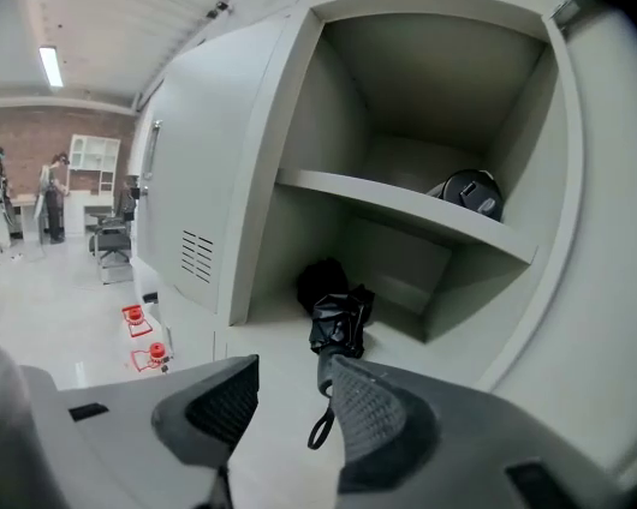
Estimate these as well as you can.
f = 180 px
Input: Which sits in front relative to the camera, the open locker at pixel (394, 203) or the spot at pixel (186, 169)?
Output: open locker at pixel (394, 203)
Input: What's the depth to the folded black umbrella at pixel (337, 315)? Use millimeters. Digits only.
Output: 216
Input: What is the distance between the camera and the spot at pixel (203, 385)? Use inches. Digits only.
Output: 2.3
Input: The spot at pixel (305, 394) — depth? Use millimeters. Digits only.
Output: 157
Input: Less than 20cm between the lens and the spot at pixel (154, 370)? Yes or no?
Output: No.
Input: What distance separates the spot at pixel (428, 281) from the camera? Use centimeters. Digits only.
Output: 45.2
